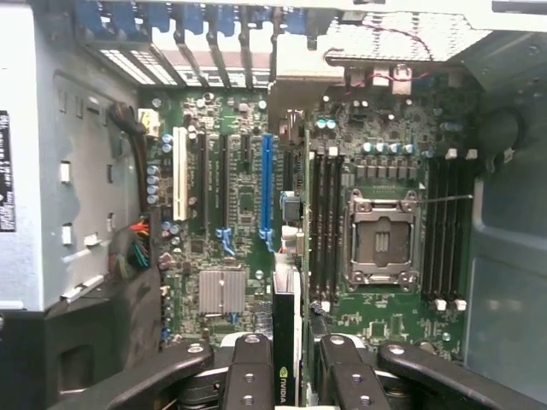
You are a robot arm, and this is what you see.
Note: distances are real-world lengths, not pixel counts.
Tell me the distance between the spot at (365, 385) and the spot at (59, 343).
Answer:
Roughly 18.5 centimetres in a straight line.
how far away is the spot at (459, 201) from the camera in this shot
Answer:
Roughly 33.3 centimetres.
Find the motherboard and give the pixel.
Answer:
(238, 205)
Does this frame include the gpu? Answer yes or no.
Answer:
Yes
Is there an open CPU socket in view? Answer yes or no.
Answer:
Yes
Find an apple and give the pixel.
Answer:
The camera can't see the apple from here.
